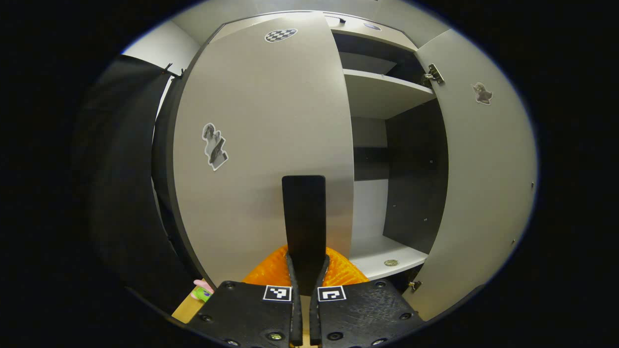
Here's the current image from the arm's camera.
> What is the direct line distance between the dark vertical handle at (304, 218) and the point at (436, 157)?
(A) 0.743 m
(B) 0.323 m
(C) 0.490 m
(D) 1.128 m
B
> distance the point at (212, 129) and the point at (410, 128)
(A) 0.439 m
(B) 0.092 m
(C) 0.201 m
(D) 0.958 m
A
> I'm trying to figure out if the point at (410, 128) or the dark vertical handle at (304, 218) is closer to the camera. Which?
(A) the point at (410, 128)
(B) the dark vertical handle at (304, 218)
B
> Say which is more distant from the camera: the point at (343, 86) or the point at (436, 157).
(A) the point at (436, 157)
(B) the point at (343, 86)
A
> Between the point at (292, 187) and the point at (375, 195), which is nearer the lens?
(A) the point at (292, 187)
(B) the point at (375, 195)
A
